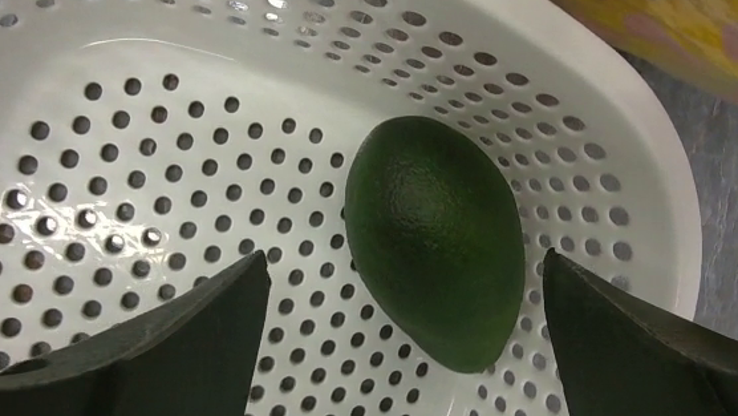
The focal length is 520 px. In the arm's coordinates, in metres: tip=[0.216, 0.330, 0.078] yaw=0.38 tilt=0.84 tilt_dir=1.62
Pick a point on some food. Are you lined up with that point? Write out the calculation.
Food: at (433, 221)
Going straight down, the gripper lands at: (391, 265)
Error right in the image ≈ 0.012 m
Error up in the image ≈ 0.014 m
Image right, in the arm's axes = (cos(yaw), sin(yaw)) = (cos(0.38), sin(0.38)) = (0.929, 0.371)
Image up, in the arm's axes = (-sin(yaw), cos(yaw)) = (-0.371, 0.929)
Move = error right · image right + error up · image up = 0.012 · (0.929, 0.371) + 0.014 · (-0.371, 0.929) = (0.006, 0.017) m
Target = tip + move = (0.216, 0.330) + (0.006, 0.017) = (0.222, 0.347) m
Length of the move = √(0.006² + 0.017²) = 0.018 m
Lined up (within 0.02 m)? 0.018 < 0.02, so yes
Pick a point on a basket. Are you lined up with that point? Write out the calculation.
Basket: at (203, 41)
Going straight down, the gripper lands at: (391, 265)
Error right in the image ≈ -0.053 m
Error up in the image ≈ 0.074 m
Image right, in the arm's axes = (cos(yaw), sin(yaw)) = (cos(0.38), sin(0.38)) = (0.929, 0.371)
Image up, in the arm's axes = (-sin(yaw), cos(yaw)) = (-0.371, 0.929)
Move = error right · image right + error up · image up = -0.053 · (0.929, 0.371) + 0.074 · (-0.371, 0.929) = (-0.077, 0.049) m
Target = tip + move = (0.216, 0.330) + (-0.077, 0.049) = (0.139, 0.379) m
Length of the move = √((-0.077)² + 0.049²) = 0.091 m
Lined up (within 0.02 m)? 0.091 ≥ 0.02, so no
